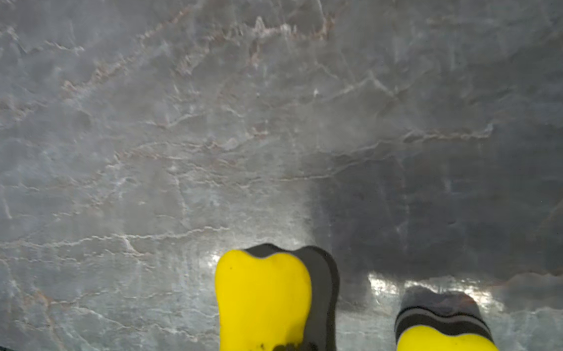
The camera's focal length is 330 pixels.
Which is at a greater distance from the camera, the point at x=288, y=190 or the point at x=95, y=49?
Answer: The point at x=95, y=49.
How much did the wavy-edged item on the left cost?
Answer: I can't tell its price from a photo.
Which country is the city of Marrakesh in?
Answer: Marrakesh is in Morocco.
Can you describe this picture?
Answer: Two wavy-edged objects in yellow and dark grey or black are partly in view at the bottom of a shiny grey, marble-like surface with pale veins.
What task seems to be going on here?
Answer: It isn't clear, though the camera may be moving in to handle the items at the bottom of the view.
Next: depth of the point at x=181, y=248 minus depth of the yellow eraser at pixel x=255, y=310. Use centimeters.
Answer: 9.1 centimetres.
